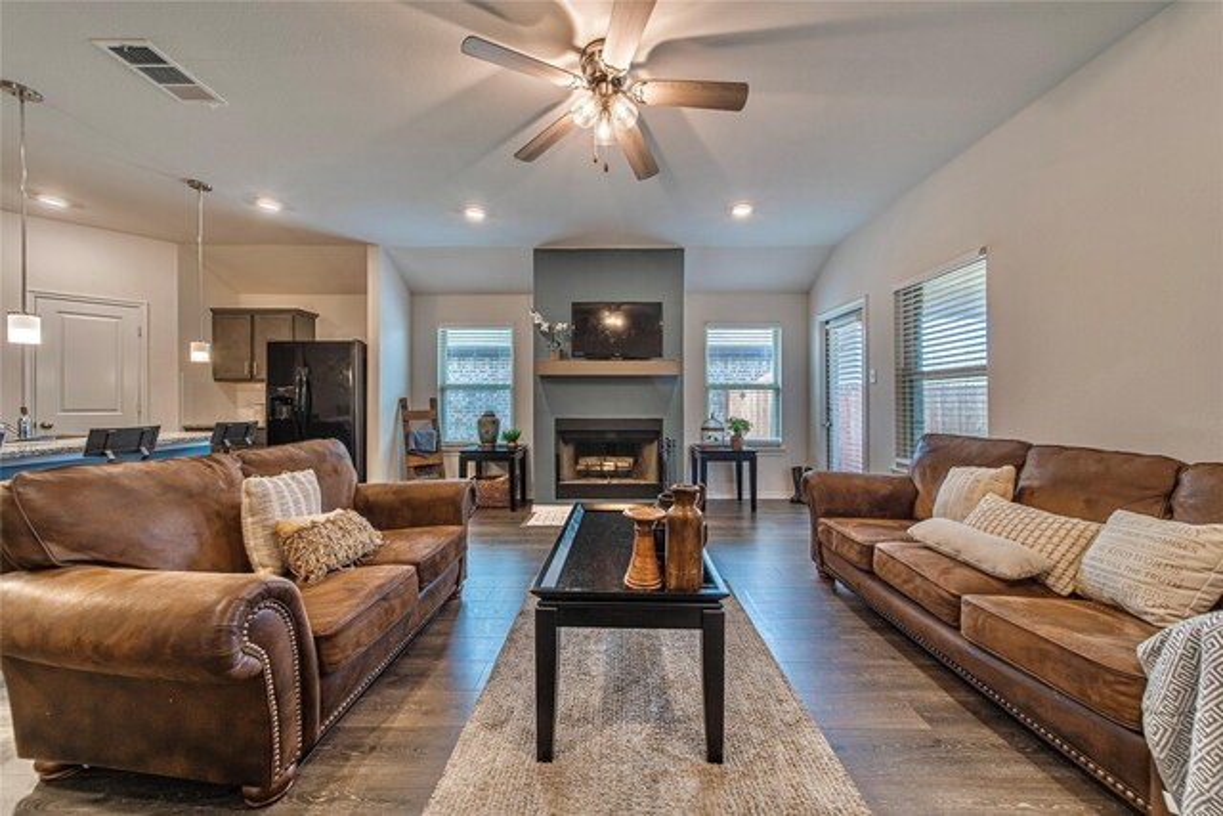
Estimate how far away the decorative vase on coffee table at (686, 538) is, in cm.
163.6
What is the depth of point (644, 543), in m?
1.694
